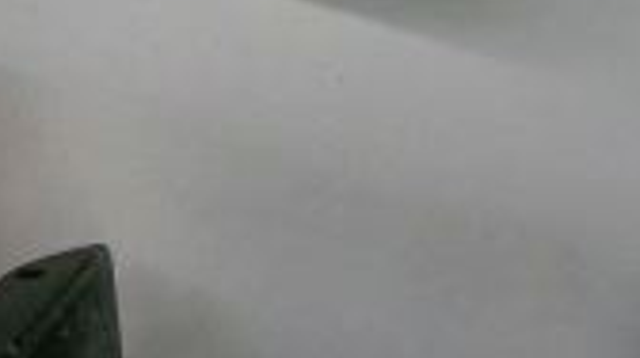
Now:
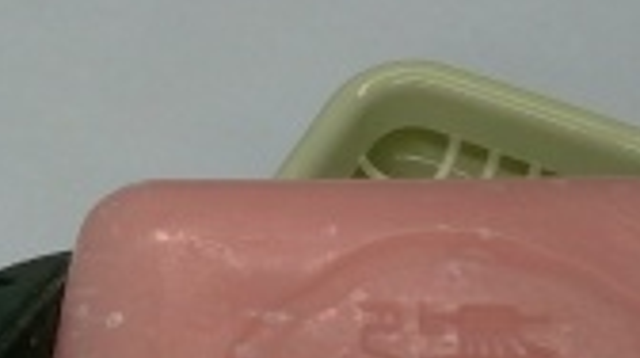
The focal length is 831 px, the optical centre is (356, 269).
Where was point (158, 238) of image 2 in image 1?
moved
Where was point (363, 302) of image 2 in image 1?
moved
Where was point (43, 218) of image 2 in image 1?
out of view
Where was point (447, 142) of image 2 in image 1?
out of view
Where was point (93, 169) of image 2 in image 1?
out of view
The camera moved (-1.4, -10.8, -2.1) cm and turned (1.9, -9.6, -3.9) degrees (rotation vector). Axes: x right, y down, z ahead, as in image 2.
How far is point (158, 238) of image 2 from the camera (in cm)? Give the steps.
In image 1: it moved, so can't triangulate
Estimated depth ≈ 7.8 cm
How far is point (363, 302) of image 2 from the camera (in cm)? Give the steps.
In image 1: it moved, so can't triangulate
Estimated depth ≈ 7.4 cm
